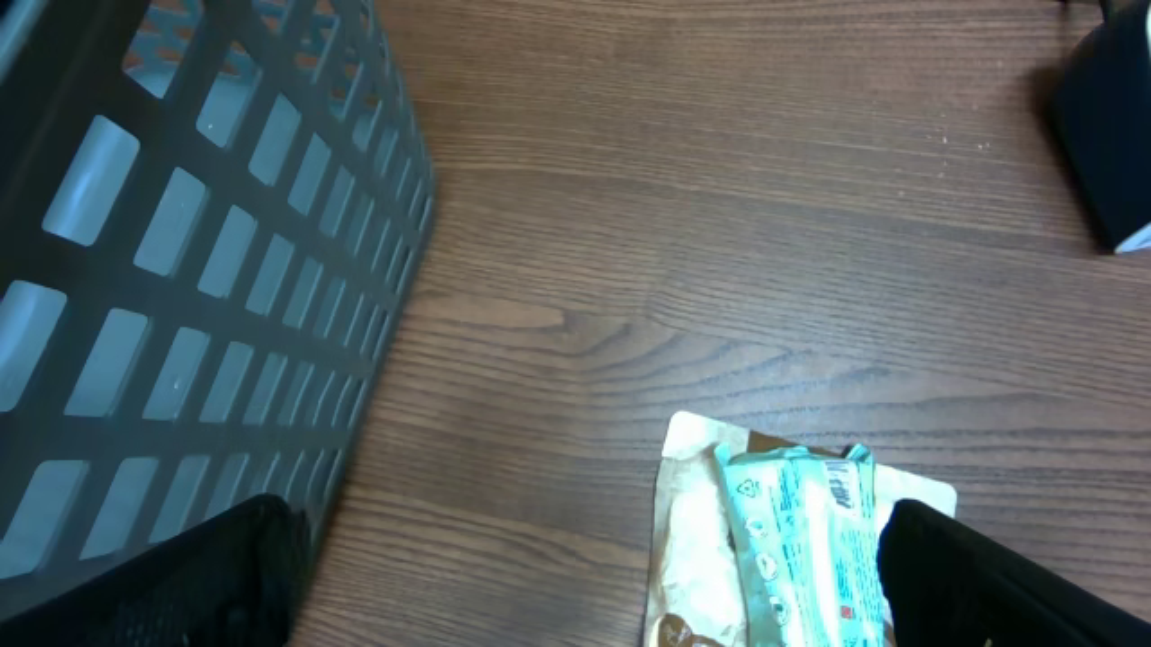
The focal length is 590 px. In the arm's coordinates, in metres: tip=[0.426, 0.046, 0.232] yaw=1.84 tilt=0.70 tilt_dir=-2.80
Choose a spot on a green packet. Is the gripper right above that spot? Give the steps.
Green packet: at (801, 495)
Spot straight below the gripper: (602, 488)
Error right in the image ≈ 0.097 m
Error up in the image ≈ -0.002 m
Image right, in the arm's axes = (cos(yaw), sin(yaw)) = (cos(1.84), sin(1.84)) = (-0.266, 0.964)
Image up, in the arm's axes = (-sin(yaw), cos(yaw)) = (-0.964, -0.266)
Move = error right * image right + error up * image up = 0.097 * (-0.266, 0.964) + (-0.002) * (-0.964, -0.266) = (-0.024, 0.094) m
Target = tip + move = (0.426, 0.046) + (-0.024, 0.094) = (0.402, 0.140) m
Length of the move = sqrt((-0.024)^2 + 0.094^2) = 0.097 m
Lined up (within 0.02 m)? 0.097 >= 0.02, so no
